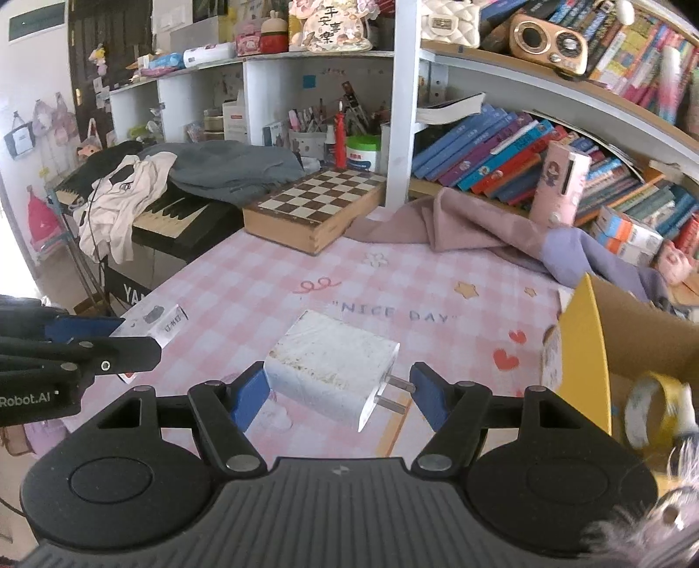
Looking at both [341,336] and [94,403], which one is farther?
[94,403]

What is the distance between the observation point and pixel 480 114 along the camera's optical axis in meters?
0.517

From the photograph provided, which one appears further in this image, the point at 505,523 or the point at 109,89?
the point at 109,89

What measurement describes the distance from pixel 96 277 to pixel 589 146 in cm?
164.0

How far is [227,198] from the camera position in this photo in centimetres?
56.2

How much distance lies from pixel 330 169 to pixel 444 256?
33.0 cm

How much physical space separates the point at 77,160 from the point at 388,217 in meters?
2.278

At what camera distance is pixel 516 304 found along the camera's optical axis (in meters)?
0.414

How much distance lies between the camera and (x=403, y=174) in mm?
581

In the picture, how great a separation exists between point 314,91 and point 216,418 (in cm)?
98.7

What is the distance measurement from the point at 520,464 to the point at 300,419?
0.259 meters

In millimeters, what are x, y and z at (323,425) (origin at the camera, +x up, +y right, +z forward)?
(-123, -13, 280)

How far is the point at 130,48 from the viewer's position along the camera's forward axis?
3.313 ft

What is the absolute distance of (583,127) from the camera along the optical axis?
0.537 metres

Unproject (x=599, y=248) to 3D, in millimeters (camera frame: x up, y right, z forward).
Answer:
(76, 468, 441)

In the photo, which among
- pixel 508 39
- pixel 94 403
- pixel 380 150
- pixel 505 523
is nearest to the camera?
pixel 505 523

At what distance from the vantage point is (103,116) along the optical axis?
4.642ft

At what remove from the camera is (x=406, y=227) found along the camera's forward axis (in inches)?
20.99

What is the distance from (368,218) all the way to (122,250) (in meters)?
0.525

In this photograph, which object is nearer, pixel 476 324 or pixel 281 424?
pixel 281 424

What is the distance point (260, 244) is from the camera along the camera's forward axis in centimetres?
51.5

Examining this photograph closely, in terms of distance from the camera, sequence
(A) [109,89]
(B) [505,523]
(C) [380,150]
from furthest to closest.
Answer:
(A) [109,89]
(C) [380,150]
(B) [505,523]

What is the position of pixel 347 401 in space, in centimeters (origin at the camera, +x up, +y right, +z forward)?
(-4.2, 0.4, 11.8)
